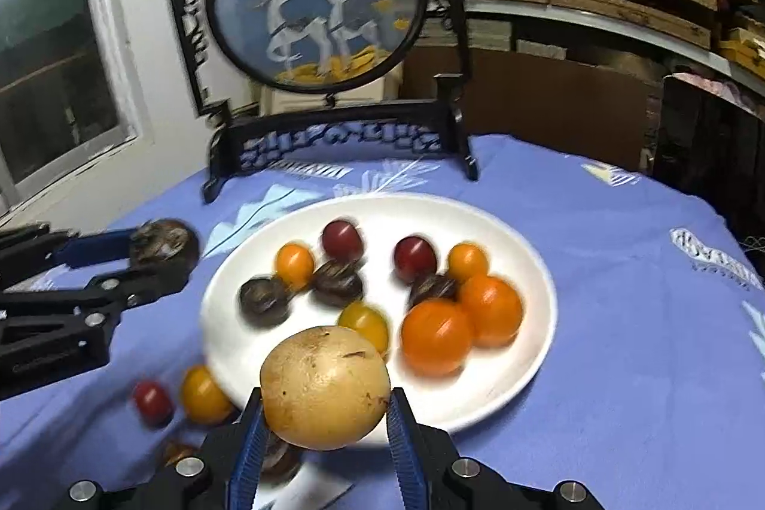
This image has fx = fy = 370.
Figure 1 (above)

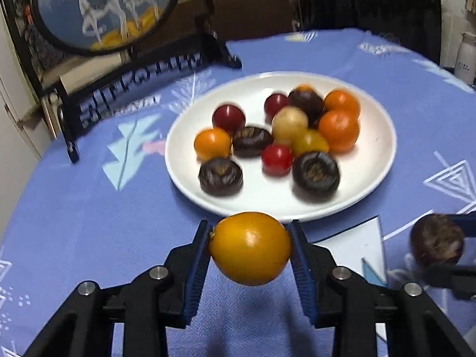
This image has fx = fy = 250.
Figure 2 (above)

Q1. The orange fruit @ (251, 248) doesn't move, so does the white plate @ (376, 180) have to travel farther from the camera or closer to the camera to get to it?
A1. closer

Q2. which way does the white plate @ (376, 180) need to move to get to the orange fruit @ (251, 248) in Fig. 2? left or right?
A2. left

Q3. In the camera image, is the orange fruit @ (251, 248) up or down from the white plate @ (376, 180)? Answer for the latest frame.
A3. down

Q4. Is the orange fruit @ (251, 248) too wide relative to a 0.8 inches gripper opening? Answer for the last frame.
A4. yes

